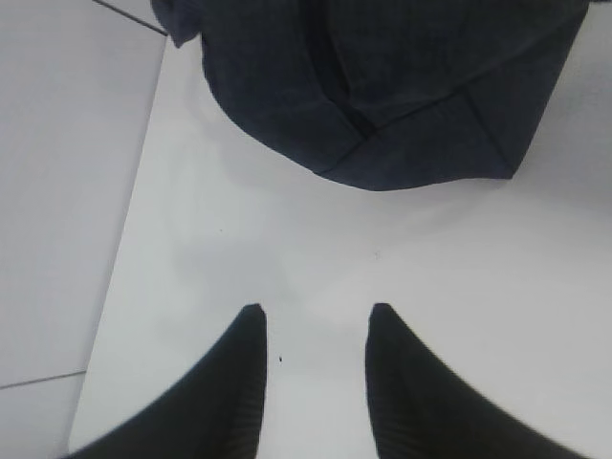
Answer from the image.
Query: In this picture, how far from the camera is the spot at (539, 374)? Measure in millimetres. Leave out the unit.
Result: 269
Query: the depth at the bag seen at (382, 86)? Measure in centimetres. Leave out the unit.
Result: 17.0
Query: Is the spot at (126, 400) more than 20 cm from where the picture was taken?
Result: Yes.
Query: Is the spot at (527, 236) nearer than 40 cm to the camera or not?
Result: Yes.
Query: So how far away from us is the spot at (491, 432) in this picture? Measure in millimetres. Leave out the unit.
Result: 66
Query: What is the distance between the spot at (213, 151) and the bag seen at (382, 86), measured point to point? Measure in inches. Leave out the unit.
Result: 11.2
